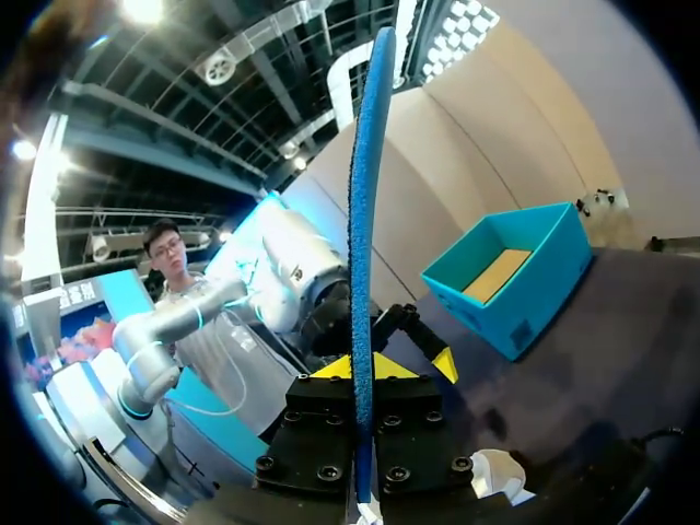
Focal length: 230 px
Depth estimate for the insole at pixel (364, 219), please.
0.07m
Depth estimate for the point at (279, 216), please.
0.39m
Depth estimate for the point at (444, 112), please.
1.63m
